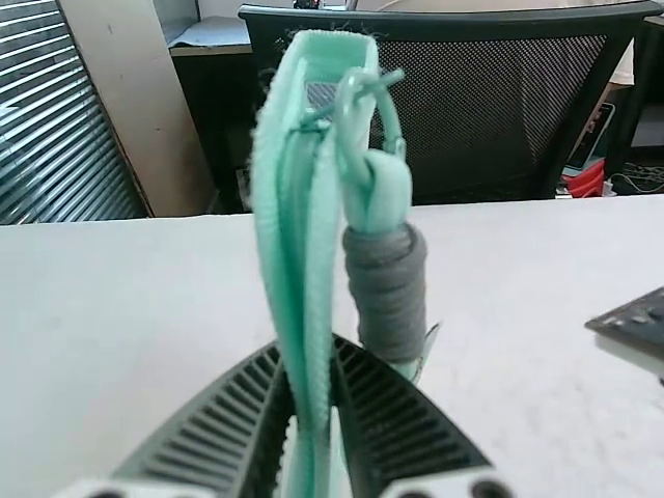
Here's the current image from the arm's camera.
From the camera's point of view, is the spot at (x=64, y=119) or the mint-green fabric zip pouch near (x=296, y=208) farther away?
The spot at (x=64, y=119).
Find the distance between the spot at (x=75, y=56) and the camera. Measure in millimetres. Roughly is fine.
918 millimeters.
How far away does the spot at (x=164, y=242) sit from the point where this was shot (millimetres)? Roughly is fine.
460 millimeters.
I'm checking: the spot at (x=542, y=58) further than 400 millimeters from the camera?
Yes.
Relative to the camera, is the spot at (x=581, y=183) farther off than the spot at (x=473, y=113)?
Yes.
